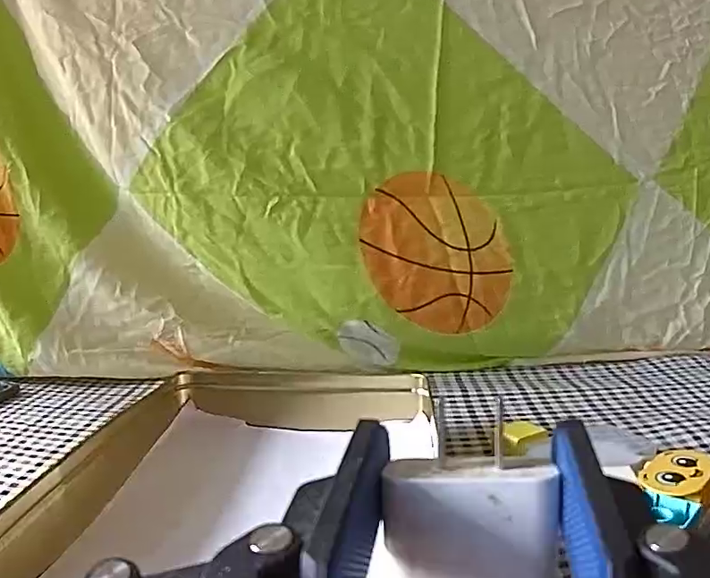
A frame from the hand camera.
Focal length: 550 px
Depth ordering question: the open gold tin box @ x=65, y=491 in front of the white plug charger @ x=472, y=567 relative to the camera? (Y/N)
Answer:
N.
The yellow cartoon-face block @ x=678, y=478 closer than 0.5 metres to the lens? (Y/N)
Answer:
Y.
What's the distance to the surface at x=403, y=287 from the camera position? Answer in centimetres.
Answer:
53.0 centimetres.
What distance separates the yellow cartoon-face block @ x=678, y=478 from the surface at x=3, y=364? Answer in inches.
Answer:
25.1 inches.
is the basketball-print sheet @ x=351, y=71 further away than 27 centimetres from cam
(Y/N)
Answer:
Y.
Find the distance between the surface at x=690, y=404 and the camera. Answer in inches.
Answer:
16.6 inches.
